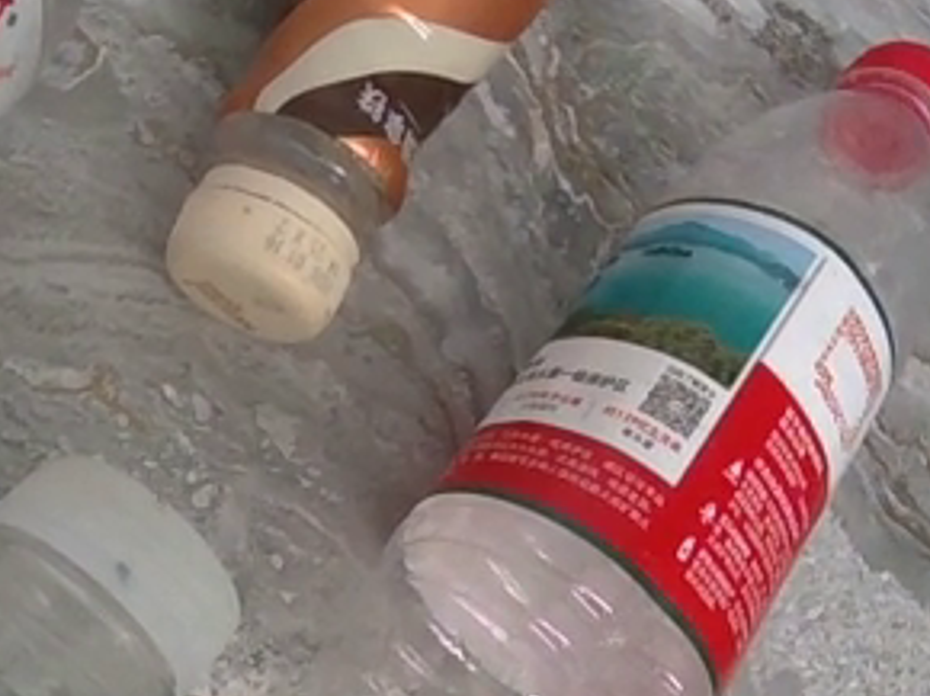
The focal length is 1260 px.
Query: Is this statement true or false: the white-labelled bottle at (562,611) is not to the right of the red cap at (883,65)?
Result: true
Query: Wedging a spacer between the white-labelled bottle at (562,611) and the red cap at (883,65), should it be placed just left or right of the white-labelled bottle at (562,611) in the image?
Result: right
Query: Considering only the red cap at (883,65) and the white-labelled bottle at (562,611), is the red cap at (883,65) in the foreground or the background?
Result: the background
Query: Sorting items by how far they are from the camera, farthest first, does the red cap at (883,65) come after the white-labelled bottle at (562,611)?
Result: no
